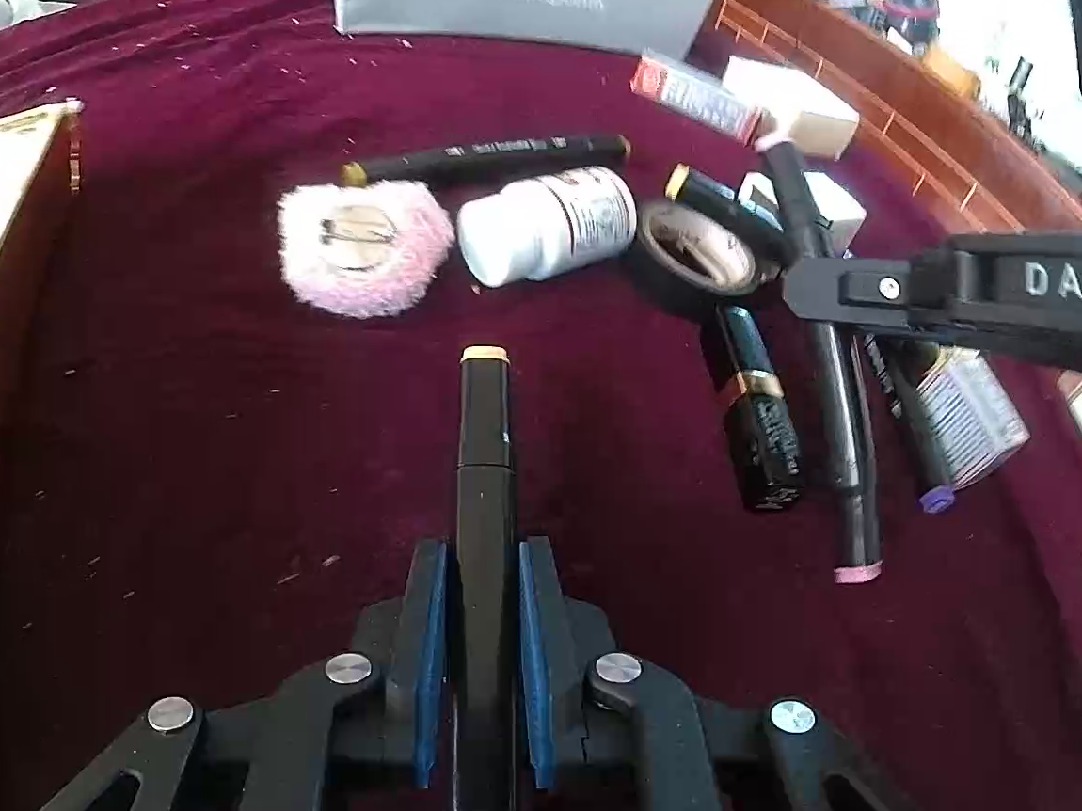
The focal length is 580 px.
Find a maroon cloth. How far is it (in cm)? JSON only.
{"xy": [247, 436], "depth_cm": 15.2}
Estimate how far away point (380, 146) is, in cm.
25.0
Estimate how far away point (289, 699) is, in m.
0.070
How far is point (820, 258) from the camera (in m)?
0.144
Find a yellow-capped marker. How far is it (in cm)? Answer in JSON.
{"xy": [483, 158], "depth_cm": 23.1}
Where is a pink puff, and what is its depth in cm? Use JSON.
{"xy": [365, 247], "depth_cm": 17.3}
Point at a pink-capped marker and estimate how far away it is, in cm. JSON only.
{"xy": [850, 454], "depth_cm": 14.8}
